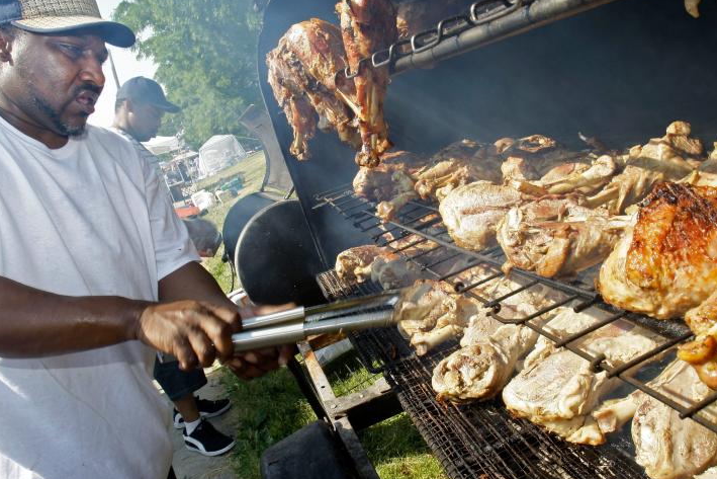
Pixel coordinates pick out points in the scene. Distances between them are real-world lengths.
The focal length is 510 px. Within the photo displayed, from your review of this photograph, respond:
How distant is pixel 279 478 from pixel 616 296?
2.28m

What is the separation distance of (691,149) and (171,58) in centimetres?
2864

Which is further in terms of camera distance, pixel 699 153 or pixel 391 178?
pixel 391 178

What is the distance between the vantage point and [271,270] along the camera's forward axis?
215 inches

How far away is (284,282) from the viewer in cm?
556

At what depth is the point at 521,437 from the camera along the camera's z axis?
2134 mm

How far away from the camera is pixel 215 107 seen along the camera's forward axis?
29564mm

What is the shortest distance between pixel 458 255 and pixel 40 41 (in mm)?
2558

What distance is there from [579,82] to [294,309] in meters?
3.26

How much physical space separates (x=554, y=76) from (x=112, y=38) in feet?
10.4

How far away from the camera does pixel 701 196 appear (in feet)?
5.59

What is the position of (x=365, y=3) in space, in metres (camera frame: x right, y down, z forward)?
(0.05, -1.50, 3.26)

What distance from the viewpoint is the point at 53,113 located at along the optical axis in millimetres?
2325

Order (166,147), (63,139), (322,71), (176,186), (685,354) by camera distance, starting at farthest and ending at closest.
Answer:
(166,147)
(176,186)
(322,71)
(63,139)
(685,354)

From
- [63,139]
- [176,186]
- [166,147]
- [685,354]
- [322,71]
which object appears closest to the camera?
[685,354]

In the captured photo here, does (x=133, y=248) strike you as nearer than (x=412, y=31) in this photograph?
Yes

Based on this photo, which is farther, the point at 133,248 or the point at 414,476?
the point at 414,476

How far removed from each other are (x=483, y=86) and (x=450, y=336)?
8.61ft

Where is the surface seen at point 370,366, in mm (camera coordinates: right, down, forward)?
(74, 737, 2934)

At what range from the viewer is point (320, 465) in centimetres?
304

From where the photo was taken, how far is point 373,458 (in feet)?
13.6

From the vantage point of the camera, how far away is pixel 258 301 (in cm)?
549

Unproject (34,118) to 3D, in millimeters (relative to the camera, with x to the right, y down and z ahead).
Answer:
(-1428, -531, 2327)
